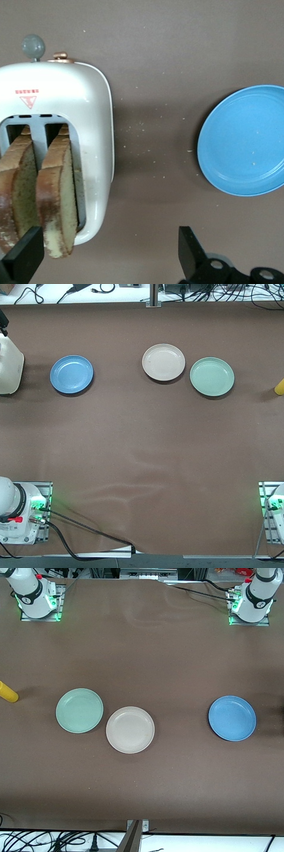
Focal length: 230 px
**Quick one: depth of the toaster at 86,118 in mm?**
I'd estimate 231 mm.

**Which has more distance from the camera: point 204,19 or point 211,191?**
Farther: point 211,191

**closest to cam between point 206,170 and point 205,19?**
Point 205,19 is nearer the lens.

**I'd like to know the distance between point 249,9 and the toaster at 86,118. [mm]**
Close to 310 mm.

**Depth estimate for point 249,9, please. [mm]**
About 359 mm.

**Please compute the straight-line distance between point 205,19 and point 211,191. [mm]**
Best guess: 298 mm.

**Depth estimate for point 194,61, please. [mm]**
375 mm, roughly.

